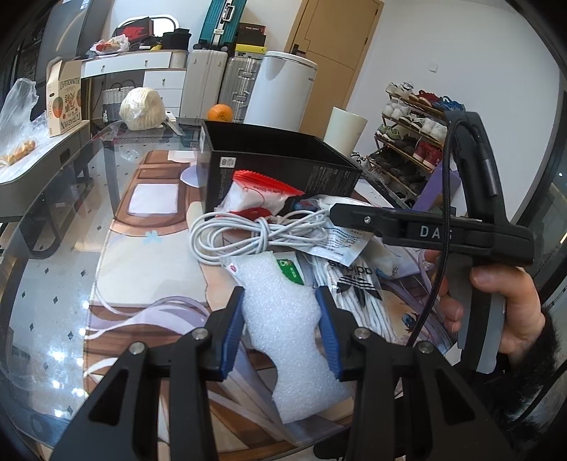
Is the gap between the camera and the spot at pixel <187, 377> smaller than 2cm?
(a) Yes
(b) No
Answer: (b) No
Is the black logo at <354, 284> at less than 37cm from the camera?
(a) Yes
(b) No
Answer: (a) Yes
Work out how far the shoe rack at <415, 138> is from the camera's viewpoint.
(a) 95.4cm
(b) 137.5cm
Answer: (b) 137.5cm
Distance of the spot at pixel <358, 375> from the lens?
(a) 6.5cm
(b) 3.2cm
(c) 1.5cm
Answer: (a) 6.5cm
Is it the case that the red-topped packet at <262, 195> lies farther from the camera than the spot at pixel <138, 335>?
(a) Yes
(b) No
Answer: (a) Yes
